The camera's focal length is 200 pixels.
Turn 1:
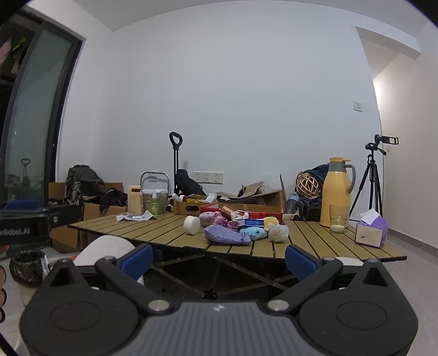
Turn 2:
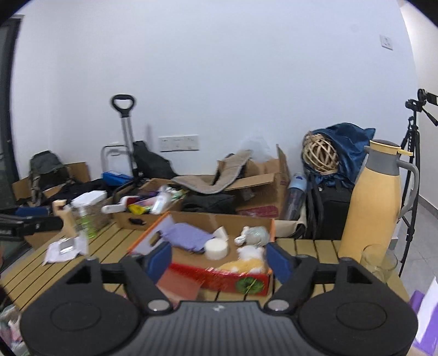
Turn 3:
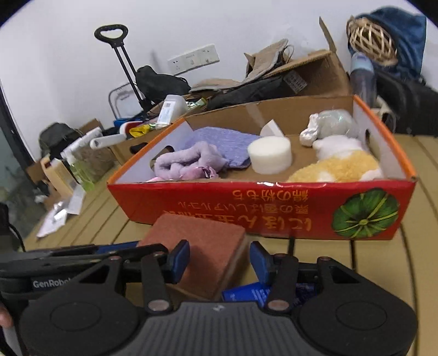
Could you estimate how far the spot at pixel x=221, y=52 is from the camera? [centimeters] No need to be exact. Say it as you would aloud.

seventy-three centimetres

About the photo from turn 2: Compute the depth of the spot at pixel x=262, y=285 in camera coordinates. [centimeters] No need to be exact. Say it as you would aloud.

thirty-seven centimetres

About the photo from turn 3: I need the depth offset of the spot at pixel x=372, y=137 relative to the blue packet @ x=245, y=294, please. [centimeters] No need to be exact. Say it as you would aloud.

seven centimetres

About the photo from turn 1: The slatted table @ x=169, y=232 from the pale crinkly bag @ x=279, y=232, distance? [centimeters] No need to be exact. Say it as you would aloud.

thirty-six centimetres

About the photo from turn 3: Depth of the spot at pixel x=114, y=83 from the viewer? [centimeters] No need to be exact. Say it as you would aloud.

ninety-six centimetres

